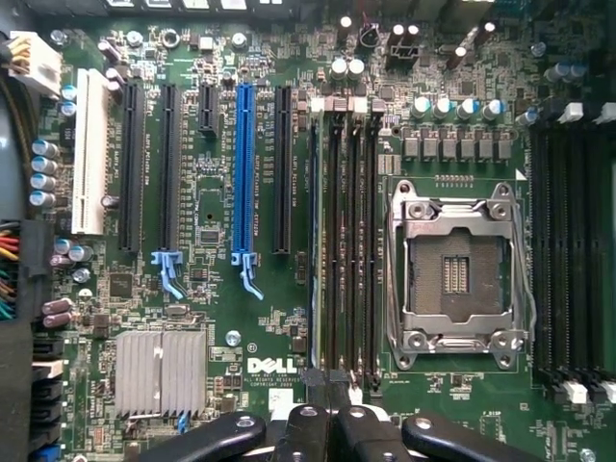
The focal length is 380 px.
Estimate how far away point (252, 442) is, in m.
0.083
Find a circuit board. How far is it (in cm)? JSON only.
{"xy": [257, 344], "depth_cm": 20.8}
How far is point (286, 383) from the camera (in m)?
0.207
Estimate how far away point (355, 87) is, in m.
0.215
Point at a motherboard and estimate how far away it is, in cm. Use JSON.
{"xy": [276, 201], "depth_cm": 20.7}
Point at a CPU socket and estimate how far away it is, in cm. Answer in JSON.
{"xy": [454, 250], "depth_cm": 21.0}
